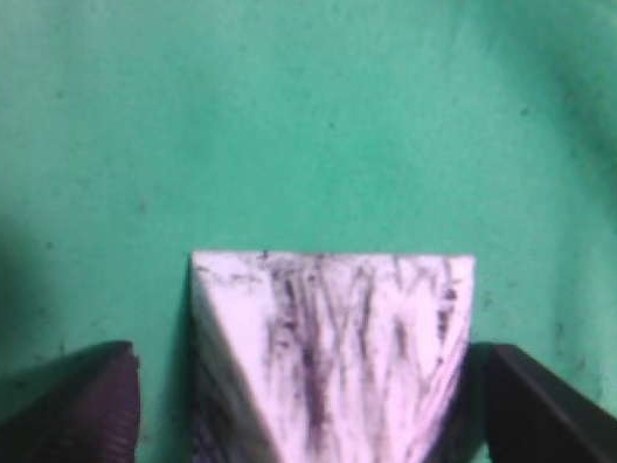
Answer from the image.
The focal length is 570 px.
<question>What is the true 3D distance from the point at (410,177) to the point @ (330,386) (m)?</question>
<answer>Just about 0.05 meters.</answer>
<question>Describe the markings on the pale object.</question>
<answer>It has dark, uneven streaks and smudges.</answer>
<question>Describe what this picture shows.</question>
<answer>A pale object with dark streaks sits on a green surface, between two dark, blurry gripper fingers at the bottom of the view.</answer>
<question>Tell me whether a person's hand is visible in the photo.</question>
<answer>No, there is no person's hand in view.</answer>
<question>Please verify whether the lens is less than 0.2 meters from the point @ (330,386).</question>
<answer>yes</answer>
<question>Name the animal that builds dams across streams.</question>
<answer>The beaver</answer>
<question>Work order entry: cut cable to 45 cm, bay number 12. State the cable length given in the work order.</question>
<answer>45 cm</answer>
